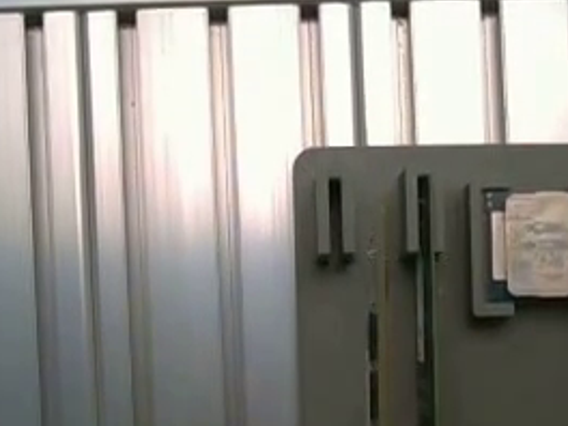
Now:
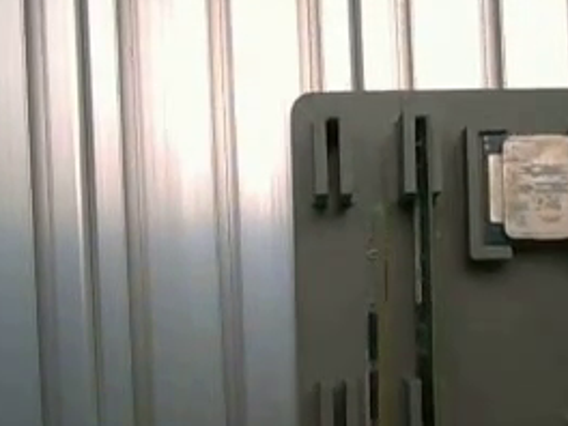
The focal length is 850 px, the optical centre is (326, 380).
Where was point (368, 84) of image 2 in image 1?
[371, 138]
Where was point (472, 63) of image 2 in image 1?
[474, 113]
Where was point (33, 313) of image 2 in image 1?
[35, 368]
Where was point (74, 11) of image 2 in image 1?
[75, 65]
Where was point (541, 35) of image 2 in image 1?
[543, 86]
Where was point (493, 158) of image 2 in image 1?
[496, 215]
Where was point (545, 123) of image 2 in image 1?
[547, 179]
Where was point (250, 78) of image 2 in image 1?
[252, 132]
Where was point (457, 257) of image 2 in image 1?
[459, 312]
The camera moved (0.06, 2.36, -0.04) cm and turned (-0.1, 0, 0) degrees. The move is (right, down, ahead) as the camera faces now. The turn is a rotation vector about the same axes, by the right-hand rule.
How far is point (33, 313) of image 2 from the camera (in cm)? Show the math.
Match in image 1: (35, 368)
Lens distortion: small
Without the rotation = (35, 368) rotated by (0.1, 0, 0) degrees = (35, 367)
Shift in y = 367 − 313 = 54 px
Pixels from centre = 367 − 380 = -13 px
Depth = (focal length × move down − pixels from centre × move ahead) / shift = (850 × 2.36 − (-13) × (-0.04)) / 54 = (2006 − 0.52) / 54 = 2005.48 / 54 = 37.1 cm
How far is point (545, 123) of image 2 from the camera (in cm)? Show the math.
Match in image 1: (547, 179)
Lens distortion: small
Without the rotation = (547, 179) rotated by (0.1, 0, 0) degrees = (547, 177)
Shift in y = 177 − 123 = 54 px
Pixels from centre = 177 − 380 = -203 px
Depth = (focal length × move down − pixels from centre × move ahead) / shift = (850 × 2.36 − (-203) × (-0.04)) / 54 = (2006 − 8.12) / 54 = 1997.88 / 54 = 37.0 cm
